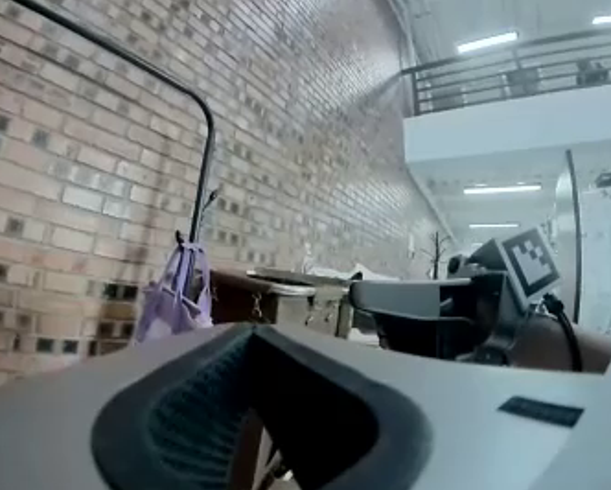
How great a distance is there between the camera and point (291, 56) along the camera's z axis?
4.532ft

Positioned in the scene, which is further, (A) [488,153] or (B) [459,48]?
(B) [459,48]

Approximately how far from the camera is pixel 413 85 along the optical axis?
12.247ft

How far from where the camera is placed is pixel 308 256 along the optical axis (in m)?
1.216

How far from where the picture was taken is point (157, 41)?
0.707m

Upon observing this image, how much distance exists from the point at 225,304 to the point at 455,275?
0.728 m

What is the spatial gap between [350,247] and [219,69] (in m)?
1.582

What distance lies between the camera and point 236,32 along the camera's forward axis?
1009 millimetres

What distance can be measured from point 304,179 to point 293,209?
201 mm

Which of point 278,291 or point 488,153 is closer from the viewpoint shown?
point 278,291

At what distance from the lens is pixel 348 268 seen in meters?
2.169

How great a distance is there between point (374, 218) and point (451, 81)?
2785 millimetres

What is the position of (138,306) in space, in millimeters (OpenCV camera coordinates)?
(-522, 219, 803)

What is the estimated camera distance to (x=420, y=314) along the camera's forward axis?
240mm

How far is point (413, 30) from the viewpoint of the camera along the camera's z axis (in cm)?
419.8

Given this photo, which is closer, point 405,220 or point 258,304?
point 258,304

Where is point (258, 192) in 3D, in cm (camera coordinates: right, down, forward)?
(-21.1, -23.7, 124.0)

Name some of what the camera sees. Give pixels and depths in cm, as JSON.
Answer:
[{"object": "purple garment", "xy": [173, 290], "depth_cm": 66.8}]
